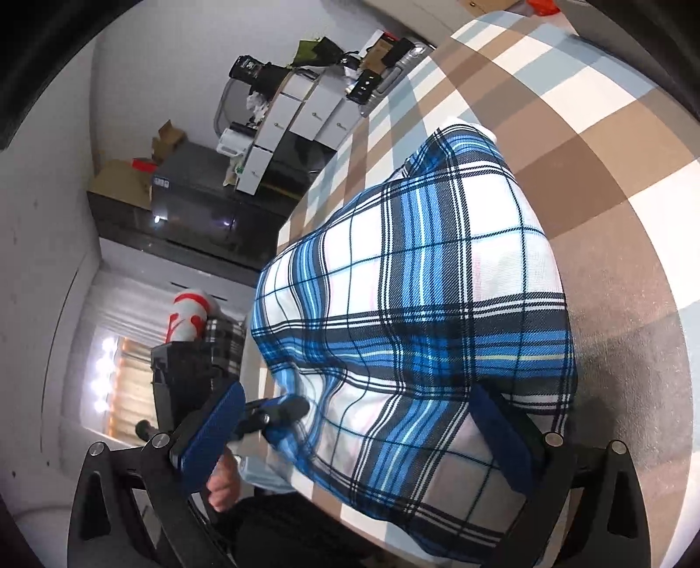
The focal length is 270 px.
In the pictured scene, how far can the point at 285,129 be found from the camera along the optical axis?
1.259 meters

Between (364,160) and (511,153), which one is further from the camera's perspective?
(364,160)

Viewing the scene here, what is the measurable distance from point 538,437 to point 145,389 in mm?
4424

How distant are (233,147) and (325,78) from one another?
0.672m

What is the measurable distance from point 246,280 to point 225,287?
0.288 m

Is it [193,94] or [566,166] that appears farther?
[193,94]

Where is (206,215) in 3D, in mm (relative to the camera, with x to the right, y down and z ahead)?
(-1096, -631, 1711)

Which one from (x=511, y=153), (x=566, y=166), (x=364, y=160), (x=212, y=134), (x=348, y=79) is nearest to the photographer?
(x=566, y=166)

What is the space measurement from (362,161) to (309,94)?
109.6cm

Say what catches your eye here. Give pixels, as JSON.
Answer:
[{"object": "blue plaid garment", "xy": [416, 315]}]

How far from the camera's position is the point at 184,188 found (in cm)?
146.4

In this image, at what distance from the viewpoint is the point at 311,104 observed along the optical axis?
1133 millimetres

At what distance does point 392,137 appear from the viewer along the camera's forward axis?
35.0cm

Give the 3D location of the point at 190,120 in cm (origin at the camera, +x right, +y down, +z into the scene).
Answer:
(-124.4, -135.6, 141.3)

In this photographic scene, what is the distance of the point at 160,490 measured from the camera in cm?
4.4

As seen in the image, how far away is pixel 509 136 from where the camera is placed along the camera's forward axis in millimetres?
162

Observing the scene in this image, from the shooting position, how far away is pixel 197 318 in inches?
19.99

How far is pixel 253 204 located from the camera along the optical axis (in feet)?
5.528
